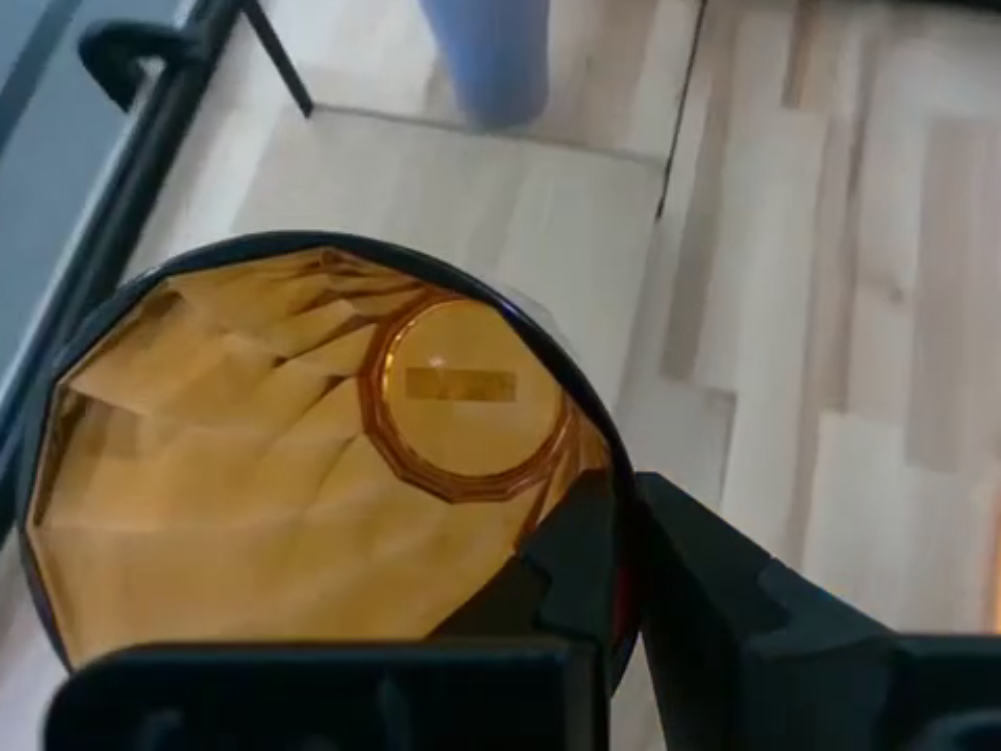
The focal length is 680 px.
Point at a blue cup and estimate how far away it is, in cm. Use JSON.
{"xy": [503, 92], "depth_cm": 39.0}
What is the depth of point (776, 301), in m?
0.373
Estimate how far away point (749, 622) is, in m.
0.061
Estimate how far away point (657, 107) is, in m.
0.414
